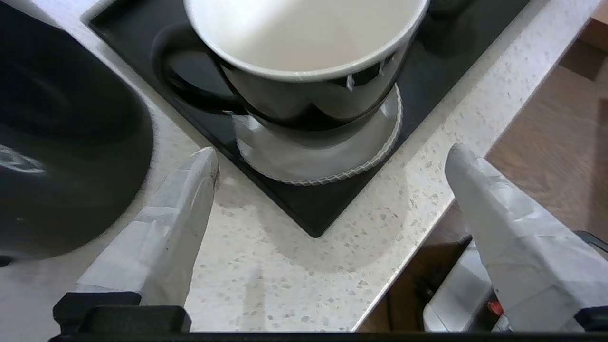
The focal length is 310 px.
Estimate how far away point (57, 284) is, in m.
0.196
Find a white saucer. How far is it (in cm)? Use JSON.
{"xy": [311, 159], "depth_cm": 19.2}
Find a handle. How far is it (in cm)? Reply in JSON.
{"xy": [178, 39], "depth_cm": 13.2}
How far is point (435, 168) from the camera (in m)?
0.193
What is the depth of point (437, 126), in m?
0.201
